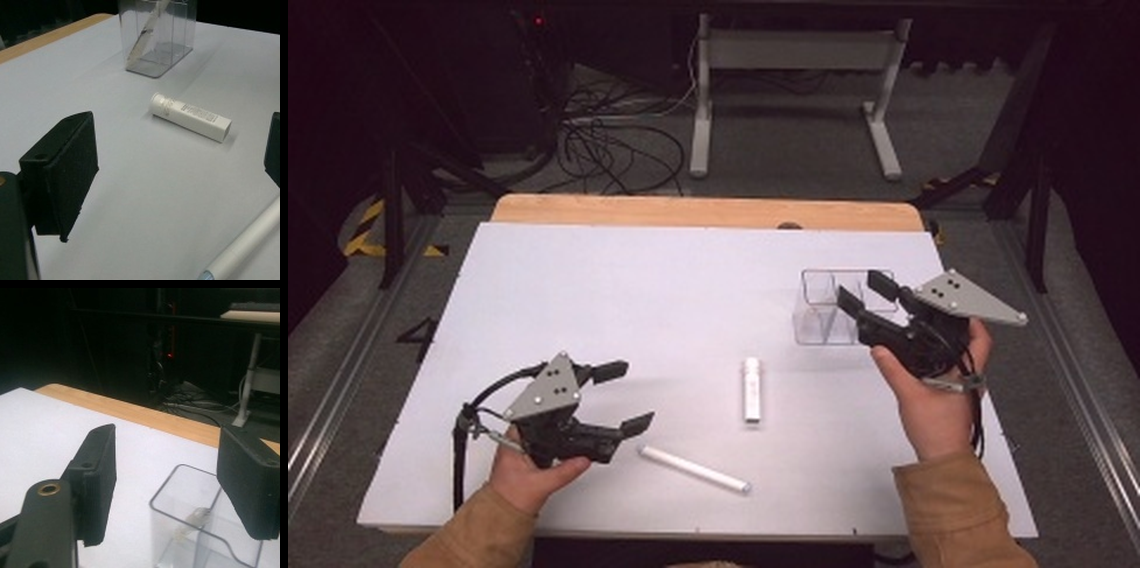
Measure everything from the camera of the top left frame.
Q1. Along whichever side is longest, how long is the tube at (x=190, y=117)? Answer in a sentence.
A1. Along its longest axis, the tube at (x=190, y=117) measures 0.091 m.

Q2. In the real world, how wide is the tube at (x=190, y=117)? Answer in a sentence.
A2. The tube at (x=190, y=117) is roughly 0.025 m across.

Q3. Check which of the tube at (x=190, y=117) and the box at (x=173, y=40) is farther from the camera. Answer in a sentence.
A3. Comparing the box at (x=173, y=40) and the tube at (x=190, y=117), the more distant object is the box.

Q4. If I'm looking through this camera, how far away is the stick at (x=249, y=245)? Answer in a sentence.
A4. The depth of the stick at (x=249, y=245) is 0.176 m.

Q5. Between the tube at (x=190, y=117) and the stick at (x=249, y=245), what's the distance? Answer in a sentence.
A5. The tube at (x=190, y=117) and the stick at (x=249, y=245) sit about 0.136 m from each other.

